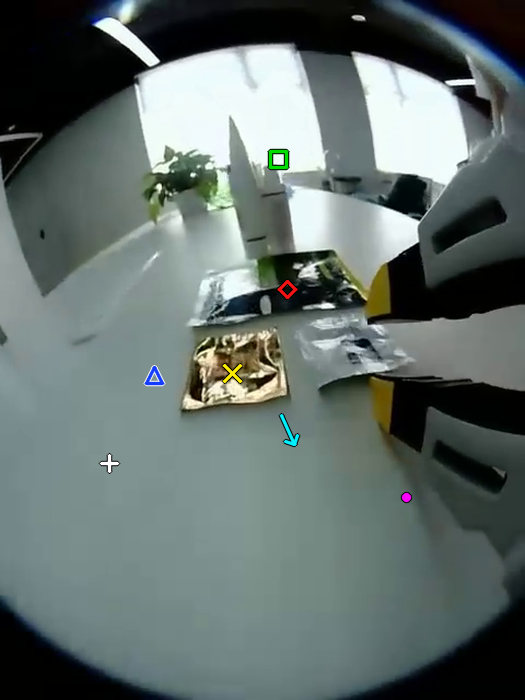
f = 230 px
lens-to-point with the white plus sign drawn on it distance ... 0.10m
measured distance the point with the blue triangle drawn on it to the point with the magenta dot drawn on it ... 0.17m
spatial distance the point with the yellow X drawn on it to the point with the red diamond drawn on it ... 0.10m
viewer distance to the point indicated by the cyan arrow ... 0.10m
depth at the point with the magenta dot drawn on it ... 0.07m
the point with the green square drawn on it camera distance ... 1.81m
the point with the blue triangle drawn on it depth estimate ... 0.15m
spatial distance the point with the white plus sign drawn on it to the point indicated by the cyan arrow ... 0.11m
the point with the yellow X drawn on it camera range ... 0.14m
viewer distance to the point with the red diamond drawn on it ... 0.20m
